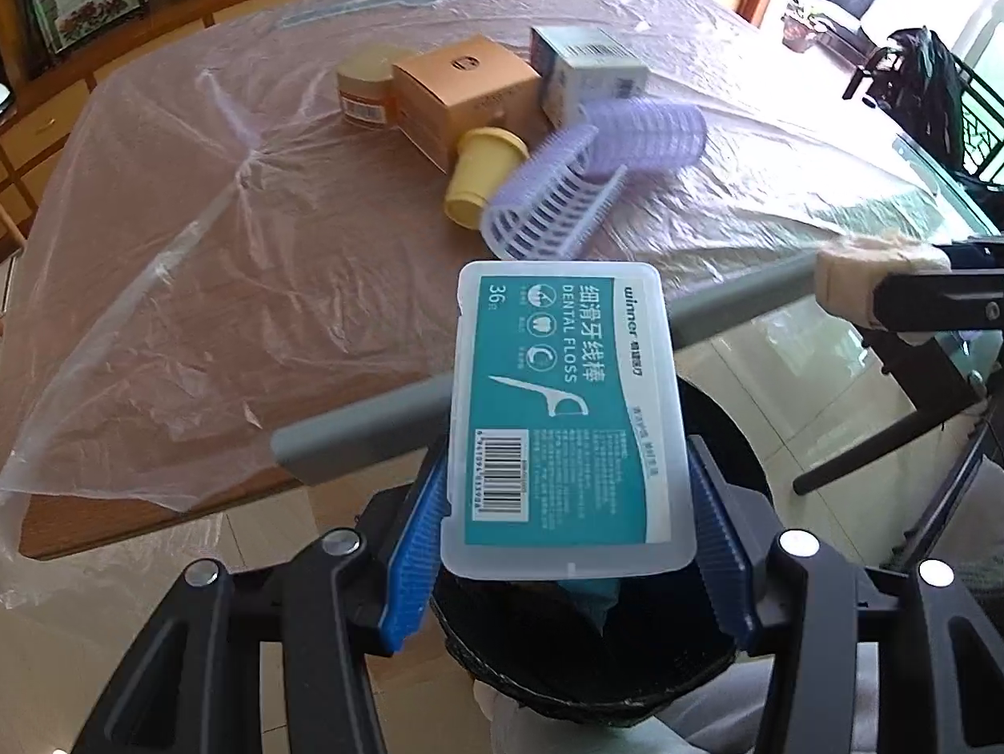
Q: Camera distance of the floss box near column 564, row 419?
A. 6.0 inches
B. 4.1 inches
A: B. 4.1 inches
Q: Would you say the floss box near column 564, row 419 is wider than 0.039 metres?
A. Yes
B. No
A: A. Yes
